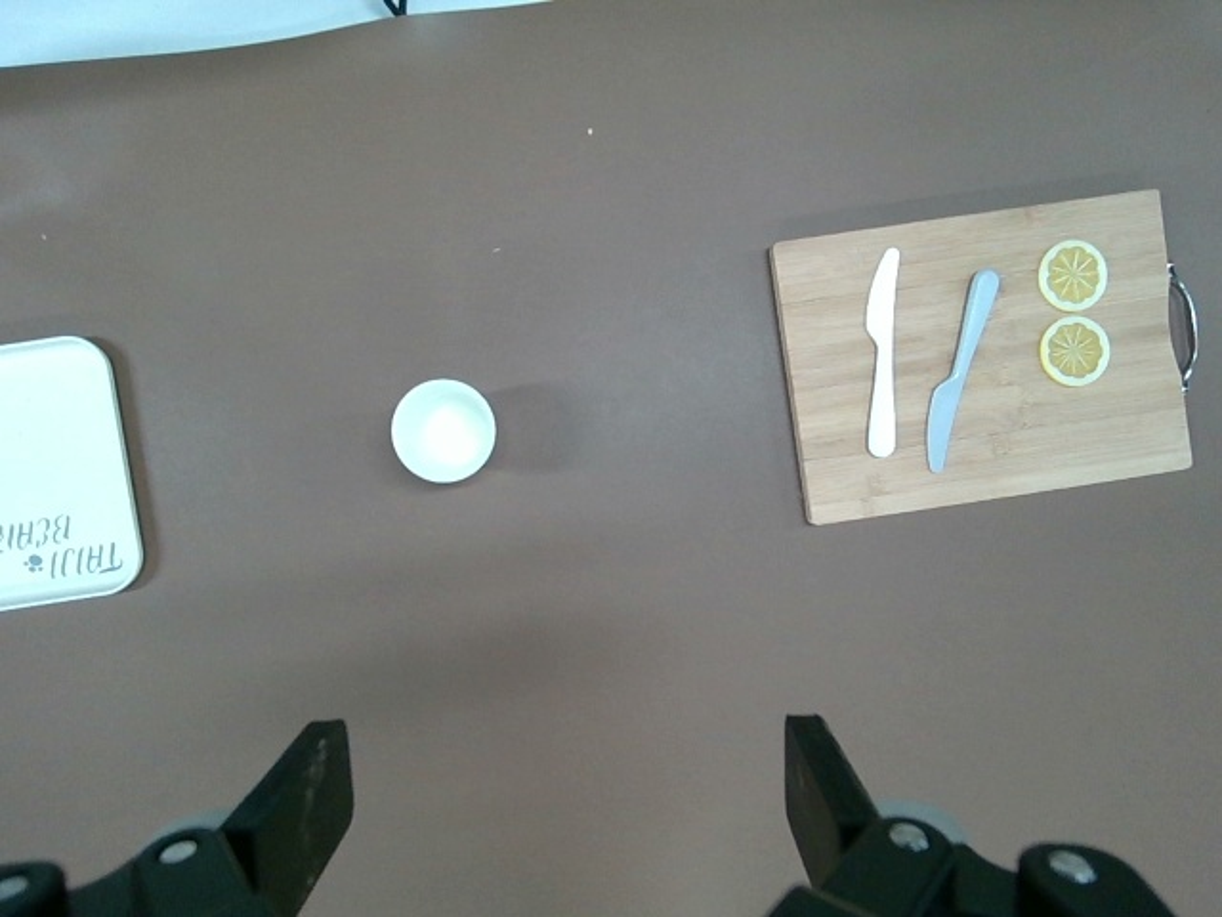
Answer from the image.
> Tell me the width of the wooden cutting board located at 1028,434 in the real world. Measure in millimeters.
Around 330 millimeters, I'd say.
